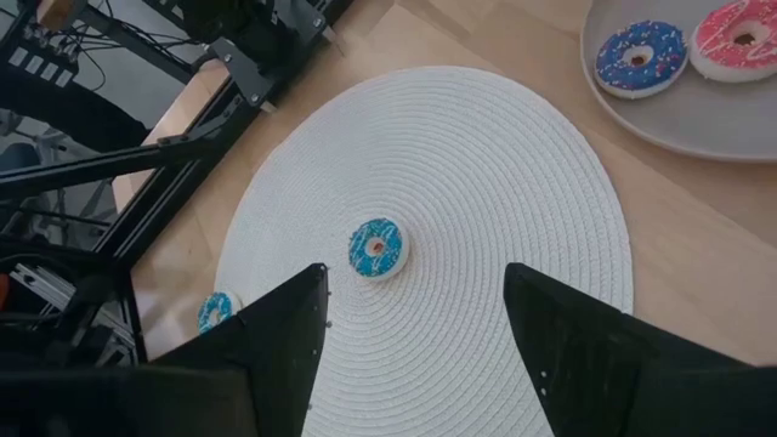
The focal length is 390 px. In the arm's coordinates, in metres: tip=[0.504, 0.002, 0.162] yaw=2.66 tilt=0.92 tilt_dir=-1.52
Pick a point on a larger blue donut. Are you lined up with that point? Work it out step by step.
Larger blue donut: pixel (653, 34)
Where the gripper would land if lowered vertically: (556, 338)
Offset right in the image ≈ 0.089 m
Offset up in the image ≈ 0.174 m
Image right, in the arm's axes = (cos(yaw), sin(yaw)) = (cos(2.66), sin(2.66)) = (-0.886, 0.463)
Image up, in the arm's axes = (-sin(yaw), cos(yaw)) = (-0.463, -0.886)
Move = offset right × image right + offset up × image up = 0.089 × (-0.886, 0.463) + 0.174 × (-0.463, -0.886) = (-0.159, -0.113) m
New position = tip + move = (0.504, 0.002) + (-0.159, -0.113) = (0.345, -0.111) m
Length of the move = √((-0.159)² + (-0.113)²) = 0.195 m
Lined up (within 0.02 m)? 0.195 ≥ 0.02, so no
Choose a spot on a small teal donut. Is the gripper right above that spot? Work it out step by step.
Small teal donut: pixel (379, 248)
Where the gripper would land if lowered vertically: (556, 338)
Offset right in the image ≈ -0.112 m
Offset up in the image ≈ 0.070 m
Image right, in the arm's axes = (cos(yaw), sin(yaw)) = (cos(2.66), sin(2.66)) = (-0.886, 0.463)
Image up, in the arm's axes = (-sin(yaw), cos(yaw)) = (-0.463, -0.886)
Move = offset right × image right + offset up × image up = -0.112 × (-0.886, 0.463) + 0.070 × (-0.463, -0.886) = (0.067, -0.114) m
New position = tip + move = (0.504, 0.002) + (0.067, -0.114) = (0.571, -0.112) m
Length of the move = √(0.067² + (-0.114)²) = 0.132 m
Lined up (within 0.02 m)? 0.132 ≥ 0.02, so no
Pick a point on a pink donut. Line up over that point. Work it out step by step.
Pink donut: pixel (735, 37)
Where the gripper would land if lowered vertically: (556, 338)
Offset right in the image ≈ 0.122 m
Offset up in the image ≈ 0.152 m
Image right, in the arm's axes = (cos(yaw), sin(yaw)) = (cos(2.66), sin(2.66)) = (-0.886, 0.463)
Image up, in the arm's axes = (-sin(yaw), cos(yaw)) = (-0.463, -0.886)
Move = offset right × image right + offset up × image up = 0.122 × (-0.886, 0.463) + 0.152 × (-0.463, -0.886) = (-0.178, -0.078) m
New position = tip + move = (0.504, 0.002) + (-0.178, -0.078) = (0.326, -0.076) m
Length of the move = √((-0.178)² + (-0.078)²) = 0.194 m
Lined up before the move (within 0.02 m)? 0.194 ≥ 0.02, so no
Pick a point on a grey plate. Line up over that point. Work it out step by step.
Grey plate: pixel (708, 119)
Where the gripper would land if lowered vertically: (556, 338)
Offset right in the image ≈ 0.102 m
Offset up in the image ≈ 0.115 m
Image right, in the arm's axes = (cos(yaw), sin(yaw)) = (cos(2.66), sin(2.66)) = (-0.886, 0.463)
Image up, in the arm's axes = (-sin(yaw), cos(yaw)) = (-0.463, -0.886)
Move = offset right × image right + offset up × image up = 0.102 × (-0.886, 0.463) + 0.115 × (-0.463, -0.886) = (-0.144, -0.055) m
New position = tip + move = (0.504, 0.002) + (-0.144, -0.055) = (0.360, -0.053) m
Length of the move = √((-0.144)² + (-0.055)²) = 0.154 m
Lined up before the move (within 0.02 m)? 0.154 ≥ 0.02, so no
